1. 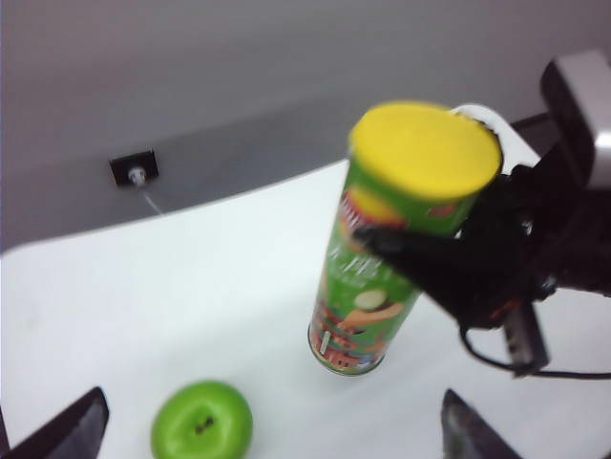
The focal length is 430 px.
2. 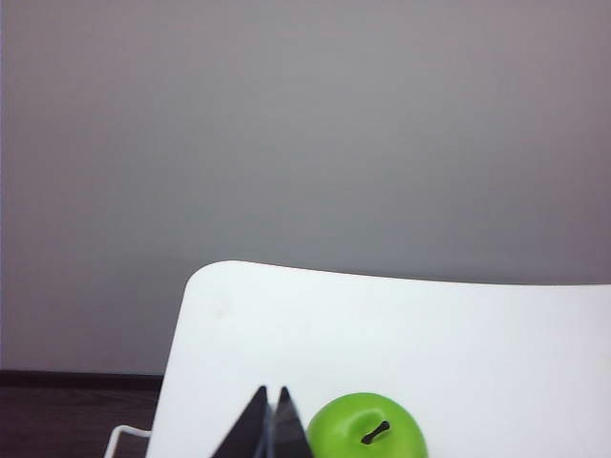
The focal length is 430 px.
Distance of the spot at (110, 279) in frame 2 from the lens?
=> 0.903 metres
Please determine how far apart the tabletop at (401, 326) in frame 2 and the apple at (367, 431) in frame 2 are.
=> 0.185 metres
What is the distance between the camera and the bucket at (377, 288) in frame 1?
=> 0.260 metres
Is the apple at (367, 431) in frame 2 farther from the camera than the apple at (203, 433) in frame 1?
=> no
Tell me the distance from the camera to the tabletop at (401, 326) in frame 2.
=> 0.443 metres
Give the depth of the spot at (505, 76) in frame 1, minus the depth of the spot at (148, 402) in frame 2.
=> 0.227 metres
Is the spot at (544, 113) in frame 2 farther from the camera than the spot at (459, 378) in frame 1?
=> yes
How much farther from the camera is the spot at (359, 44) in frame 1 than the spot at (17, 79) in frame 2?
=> 0.245 metres
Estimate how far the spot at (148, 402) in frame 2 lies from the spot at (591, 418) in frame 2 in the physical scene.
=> 1.005 metres
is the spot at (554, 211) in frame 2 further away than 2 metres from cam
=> no
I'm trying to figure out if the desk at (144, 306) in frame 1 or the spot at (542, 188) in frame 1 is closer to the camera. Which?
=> the spot at (542, 188) in frame 1
